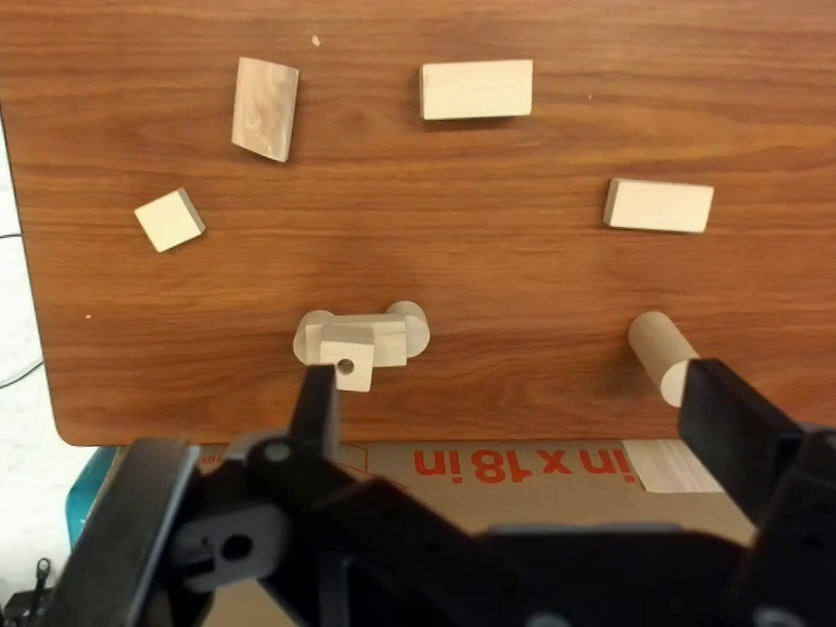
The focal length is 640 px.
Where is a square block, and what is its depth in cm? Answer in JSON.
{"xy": [171, 220], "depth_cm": 39.0}
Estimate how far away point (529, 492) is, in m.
0.427
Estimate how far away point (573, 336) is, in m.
0.434
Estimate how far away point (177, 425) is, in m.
0.451
